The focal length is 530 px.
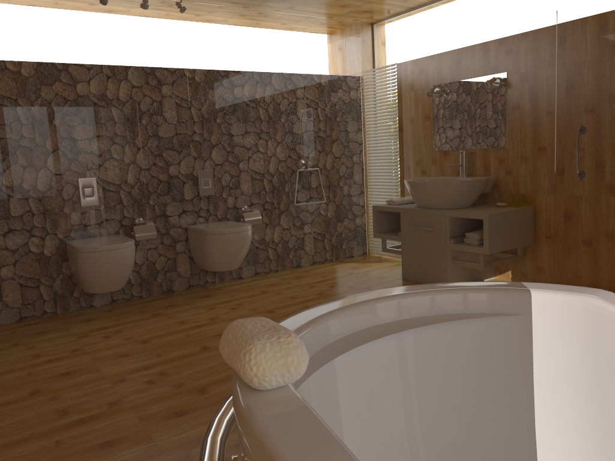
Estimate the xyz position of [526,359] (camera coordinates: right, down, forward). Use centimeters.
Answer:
(48, 28, 117)

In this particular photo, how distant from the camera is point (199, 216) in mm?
4218

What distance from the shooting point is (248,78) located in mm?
4351

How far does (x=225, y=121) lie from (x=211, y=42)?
0.61m

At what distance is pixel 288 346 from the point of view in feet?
2.39

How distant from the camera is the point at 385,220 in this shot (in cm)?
441

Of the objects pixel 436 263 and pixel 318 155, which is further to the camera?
pixel 318 155

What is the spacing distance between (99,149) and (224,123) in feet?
3.27

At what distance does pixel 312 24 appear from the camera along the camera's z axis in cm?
464

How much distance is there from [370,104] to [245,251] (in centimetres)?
195

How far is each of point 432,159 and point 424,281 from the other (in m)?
1.08

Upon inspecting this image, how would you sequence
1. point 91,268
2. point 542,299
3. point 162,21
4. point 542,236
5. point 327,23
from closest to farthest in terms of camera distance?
1. point 542,299
2. point 91,268
3. point 542,236
4. point 162,21
5. point 327,23

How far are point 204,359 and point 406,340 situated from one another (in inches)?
69.6

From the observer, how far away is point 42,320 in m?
3.59

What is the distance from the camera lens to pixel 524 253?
381 centimetres

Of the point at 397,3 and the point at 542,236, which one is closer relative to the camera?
the point at 542,236

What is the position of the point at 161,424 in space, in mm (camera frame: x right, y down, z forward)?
(-570, 758, 2077)

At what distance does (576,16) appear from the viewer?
8.52 feet

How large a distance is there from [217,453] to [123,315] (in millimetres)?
3031

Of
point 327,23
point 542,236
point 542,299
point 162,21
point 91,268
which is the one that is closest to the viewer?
point 542,299

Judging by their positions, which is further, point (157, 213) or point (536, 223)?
point (157, 213)

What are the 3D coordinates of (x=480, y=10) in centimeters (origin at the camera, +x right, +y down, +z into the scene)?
(131, -167, 403)

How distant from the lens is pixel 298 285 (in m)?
4.18
